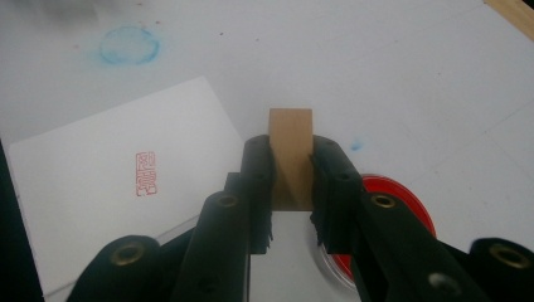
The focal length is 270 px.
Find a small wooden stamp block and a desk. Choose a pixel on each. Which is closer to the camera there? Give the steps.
Small wooden stamp block: pixel (290, 156), depth ≈ 9.7 cm
Desk: pixel (391, 57), depth ≈ 26.6 cm
Compare the depths: 9.7 < 26.6
Closer to the camera: small wooden stamp block
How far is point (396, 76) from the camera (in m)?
0.256
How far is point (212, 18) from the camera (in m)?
0.259
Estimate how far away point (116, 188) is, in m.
0.183
